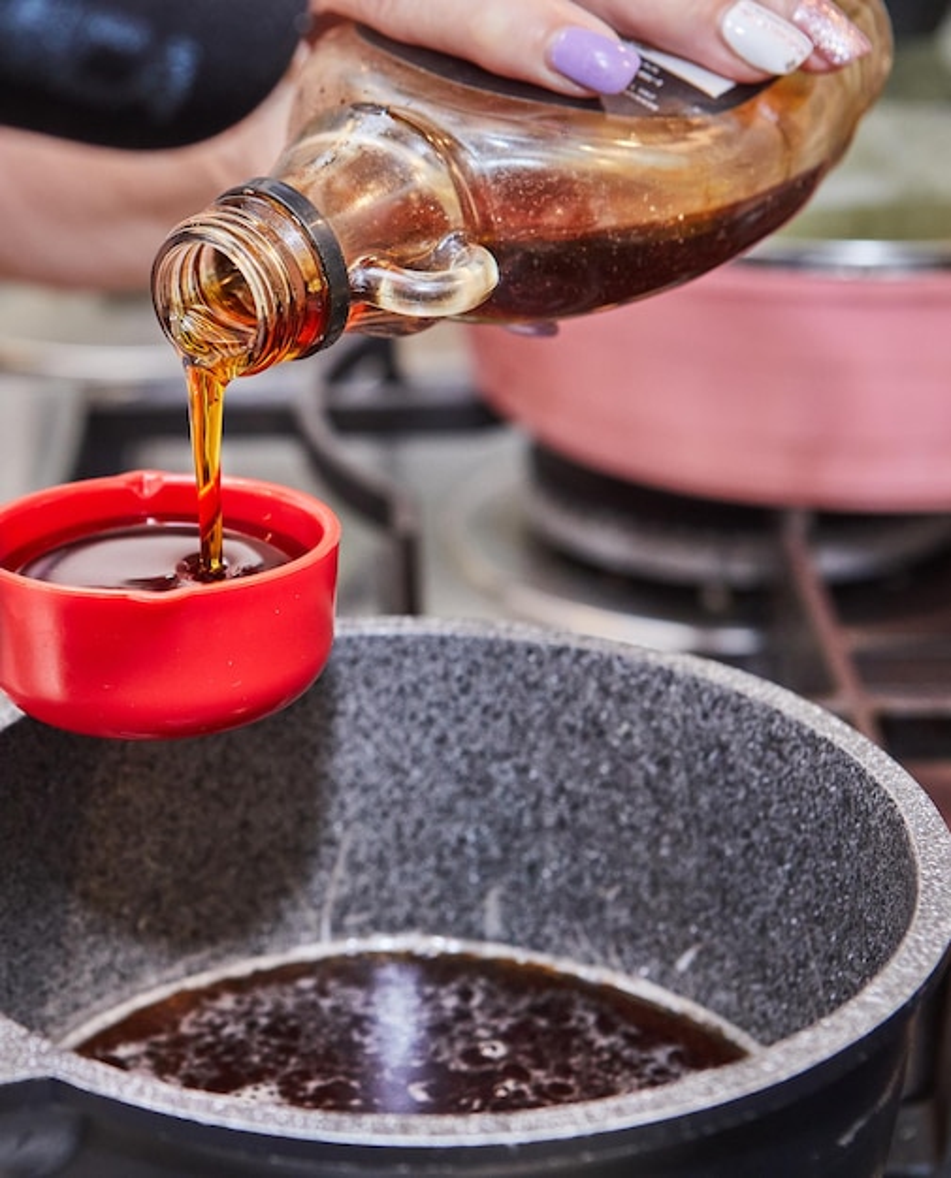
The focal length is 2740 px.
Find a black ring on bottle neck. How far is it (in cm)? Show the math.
Pixel: (322, 251)
Opposite edges: (272, 177), (345, 326)
Apparent span = sqrt((345 - 272)^2 + (326 - 177)^2) = 166 px
Physical span: about 3.3 cm
Depth = focal length * physical span / apparent span = 2740 * 3.3 / 166 = 54.5 cm
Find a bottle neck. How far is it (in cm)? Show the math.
Pixel: (251, 281)
Opposite edges: (164, 332), (332, 234)
Apparent span = sqrt((332 - 164)^2 + (332 - 234)^2) = 194 px
Physical span: about 3.9 cm
Depth = focal length * physical span / apparent span = 2740 * 3.9 / 194 = 55.1 cm
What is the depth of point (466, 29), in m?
0.58
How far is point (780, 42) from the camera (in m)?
0.59
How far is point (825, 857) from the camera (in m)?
0.60
